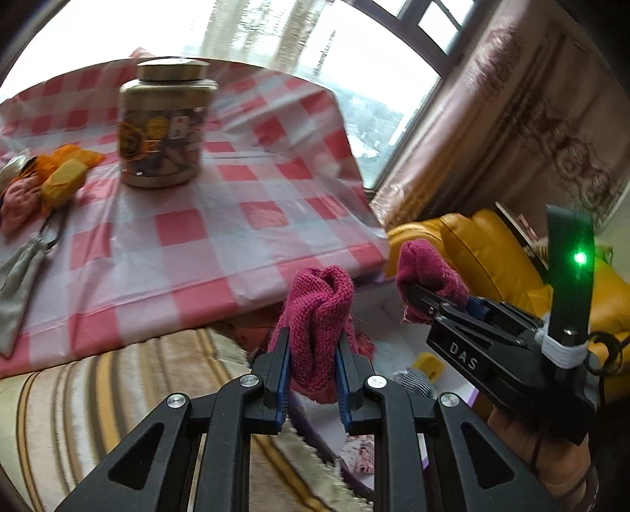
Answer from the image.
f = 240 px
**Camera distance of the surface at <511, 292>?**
45.6 cm

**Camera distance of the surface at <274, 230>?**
29.2 cm

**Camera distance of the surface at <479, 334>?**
11.5 cm

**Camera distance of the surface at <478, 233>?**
52.3 cm

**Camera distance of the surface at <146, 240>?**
21.0 cm

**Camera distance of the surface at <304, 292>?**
11.7 cm

